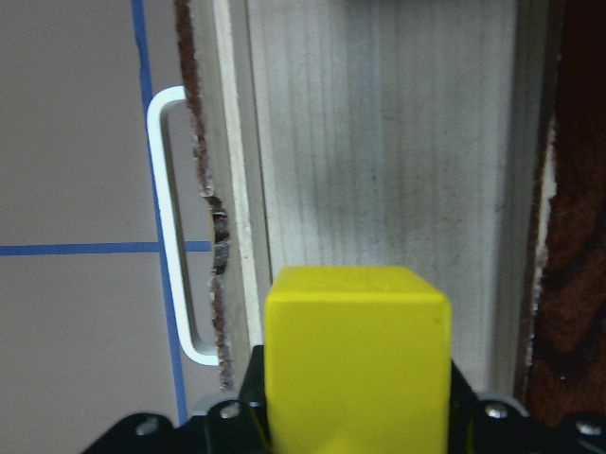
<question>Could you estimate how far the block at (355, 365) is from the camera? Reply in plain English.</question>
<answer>The depth is 11.2 cm.</answer>
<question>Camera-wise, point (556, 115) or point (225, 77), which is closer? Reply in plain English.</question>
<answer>Point (556, 115), I think.</answer>
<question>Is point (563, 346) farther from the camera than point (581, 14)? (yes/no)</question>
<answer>Yes</answer>
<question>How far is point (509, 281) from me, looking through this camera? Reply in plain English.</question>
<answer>Approximately 28.4 cm.</answer>
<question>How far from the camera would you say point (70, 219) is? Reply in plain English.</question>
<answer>Estimated at 41.2 cm.</answer>
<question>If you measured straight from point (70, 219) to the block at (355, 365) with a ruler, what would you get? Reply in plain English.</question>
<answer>I get 38.2 cm.</answer>
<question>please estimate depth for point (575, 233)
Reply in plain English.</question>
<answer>It's about 18.8 cm away.</answer>
